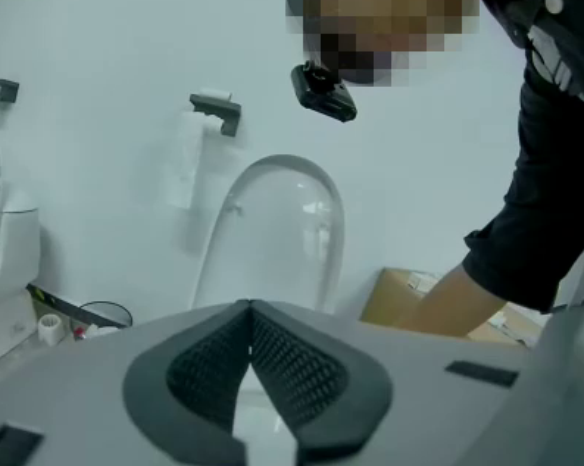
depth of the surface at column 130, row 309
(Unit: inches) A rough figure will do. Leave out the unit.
32
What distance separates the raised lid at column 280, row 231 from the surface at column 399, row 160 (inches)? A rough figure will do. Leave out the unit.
23
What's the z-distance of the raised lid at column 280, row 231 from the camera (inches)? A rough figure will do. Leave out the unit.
24
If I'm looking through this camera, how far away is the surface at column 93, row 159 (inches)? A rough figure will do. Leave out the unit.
24
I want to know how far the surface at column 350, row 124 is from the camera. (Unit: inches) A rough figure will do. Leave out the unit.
30
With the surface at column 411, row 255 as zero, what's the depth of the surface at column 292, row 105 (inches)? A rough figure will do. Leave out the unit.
-11
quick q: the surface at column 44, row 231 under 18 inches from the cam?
no
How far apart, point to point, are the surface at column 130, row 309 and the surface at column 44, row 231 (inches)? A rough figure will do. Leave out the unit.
22
